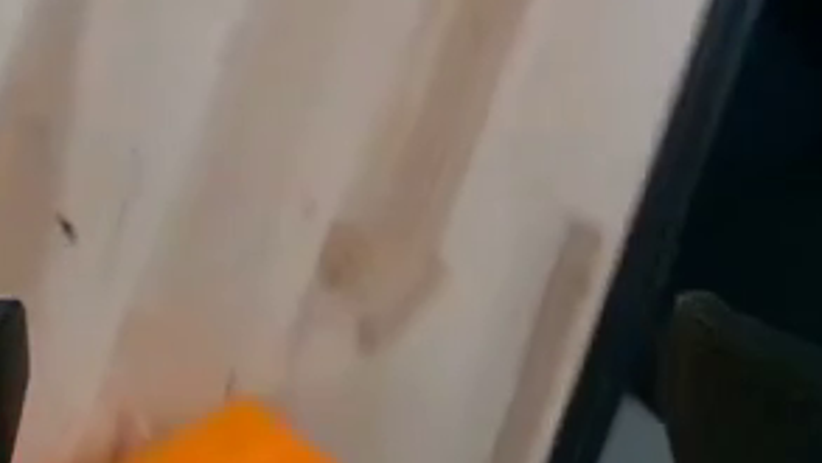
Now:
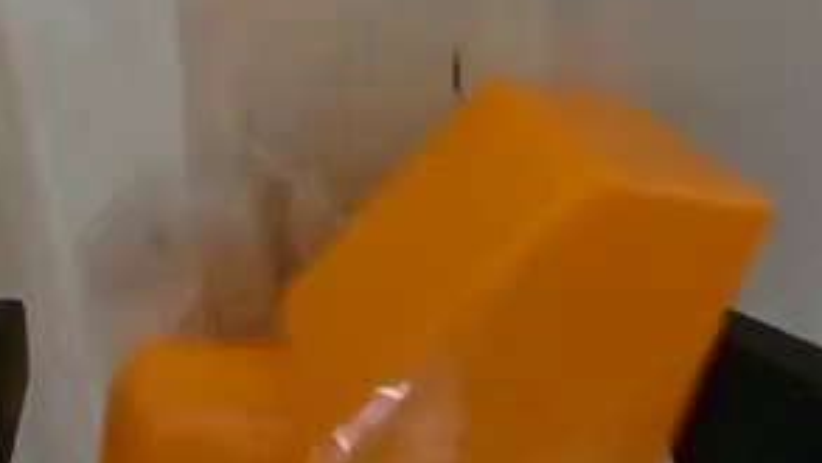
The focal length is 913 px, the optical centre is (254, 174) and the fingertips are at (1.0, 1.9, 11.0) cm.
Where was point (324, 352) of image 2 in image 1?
out of view
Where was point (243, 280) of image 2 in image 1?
[94, 461]
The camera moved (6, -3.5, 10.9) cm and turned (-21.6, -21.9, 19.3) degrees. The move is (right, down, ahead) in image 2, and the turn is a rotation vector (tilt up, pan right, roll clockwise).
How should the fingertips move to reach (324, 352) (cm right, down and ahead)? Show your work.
Same point in image 1: out of view, so can't triangulate
Depth by eye ≈ 10.3 cm
Right of the camera = (x - centre x) * depth / focal length = (324 - 254) * 10.3 / 913 = 0.8 cm
Down from the camera = (y - centre y) * depth / focal length = (352 - 174) * 10.3 / 913 = 2.0 cm
Offset = (right, down, depth) - fingertips = (0.8, 2.0, 10.3) - (1.0, 1.9, 11.0) = (-0.2, 0.1, -0.7) cm
Would the fingertips close on that exact spot? yes
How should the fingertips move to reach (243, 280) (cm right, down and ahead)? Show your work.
Same point in image 1: (94, 461)
Lens distortion: small
Without the rotation = (94, 461) rotated by (21.6, 21.9, -19.3) degrees = (489, 88)
Parallax in x = 489 - 243 = 246 px
Pixels from centre = 489 - 254 = 235 px
Depth = (focal length * move right - pixels from centre * move ahead) / parallax = (913 * 6 - 235 * 10.9) / 246 = (5478 - 2561.5) / 246 = 2916.5 / 246 = 11.9 cm
Right of the camera = (x - centre x) * depth / focal length = (243 - 254) * 11.9 / 913 = -0.1 cm
Down from the camera = (y - centre y) * depth / focal length = (280 - 174) * 11.9 / 913 = 1.4 cm
Offset = (right, down, depth) - fingertips = (-0.1, 1.4, 11.9) - (1.0, 1.9, 11.0) = (-1.1, -0.5, 0.9) cm
Would the fingertips close on that exact spot? maybe
